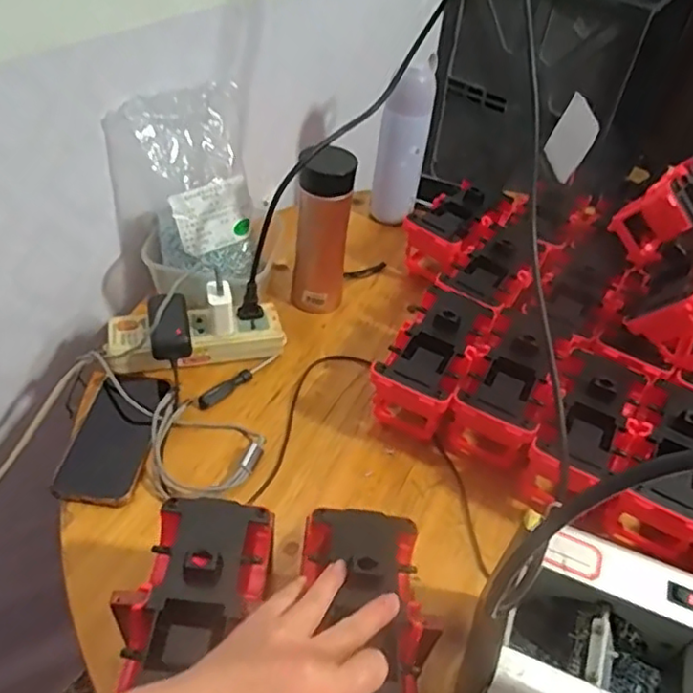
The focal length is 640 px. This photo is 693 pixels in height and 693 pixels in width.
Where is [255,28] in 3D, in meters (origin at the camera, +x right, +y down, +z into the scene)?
(-0.110, -0.387, 0.777)

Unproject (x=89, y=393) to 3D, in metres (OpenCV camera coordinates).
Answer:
(-0.269, 0.049, 0.667)

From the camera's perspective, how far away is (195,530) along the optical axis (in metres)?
0.45

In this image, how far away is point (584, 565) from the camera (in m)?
0.41

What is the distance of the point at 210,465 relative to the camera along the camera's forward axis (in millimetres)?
624

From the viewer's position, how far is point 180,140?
0.69 m

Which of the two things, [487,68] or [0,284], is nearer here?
[0,284]

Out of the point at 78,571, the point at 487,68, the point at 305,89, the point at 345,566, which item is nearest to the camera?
the point at 345,566

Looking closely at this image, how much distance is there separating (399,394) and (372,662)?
0.28m

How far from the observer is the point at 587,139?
1068 mm

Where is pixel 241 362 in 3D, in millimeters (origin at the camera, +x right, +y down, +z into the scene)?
(-116, 18, 705)

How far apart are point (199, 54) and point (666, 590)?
694 millimetres

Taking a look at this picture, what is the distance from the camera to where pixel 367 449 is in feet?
2.14

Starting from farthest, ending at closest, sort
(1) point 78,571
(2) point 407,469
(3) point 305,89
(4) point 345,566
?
(3) point 305,89
(2) point 407,469
(1) point 78,571
(4) point 345,566

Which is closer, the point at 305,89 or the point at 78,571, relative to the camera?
the point at 78,571

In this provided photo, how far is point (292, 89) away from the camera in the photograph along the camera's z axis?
2.956 feet

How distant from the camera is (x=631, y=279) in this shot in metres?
0.76

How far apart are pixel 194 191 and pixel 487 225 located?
1.196ft

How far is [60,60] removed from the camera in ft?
1.88

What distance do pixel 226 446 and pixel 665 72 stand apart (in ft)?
4.24

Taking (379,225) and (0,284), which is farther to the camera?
(379,225)

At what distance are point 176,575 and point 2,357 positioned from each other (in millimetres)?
396

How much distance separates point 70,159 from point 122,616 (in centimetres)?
44.5
